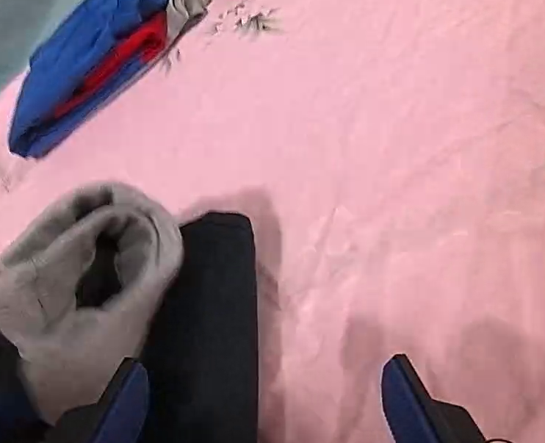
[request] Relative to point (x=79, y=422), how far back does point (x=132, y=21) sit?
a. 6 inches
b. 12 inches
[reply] b. 12 inches
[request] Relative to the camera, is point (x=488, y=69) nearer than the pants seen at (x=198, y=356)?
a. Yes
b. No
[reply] b. No
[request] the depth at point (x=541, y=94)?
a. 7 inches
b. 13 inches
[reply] a. 7 inches
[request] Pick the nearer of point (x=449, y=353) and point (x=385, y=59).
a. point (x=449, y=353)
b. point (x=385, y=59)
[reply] a. point (x=449, y=353)
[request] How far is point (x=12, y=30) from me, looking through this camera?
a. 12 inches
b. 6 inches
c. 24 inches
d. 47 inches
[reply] c. 24 inches
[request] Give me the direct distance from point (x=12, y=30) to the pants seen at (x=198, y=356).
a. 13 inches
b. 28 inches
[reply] b. 28 inches
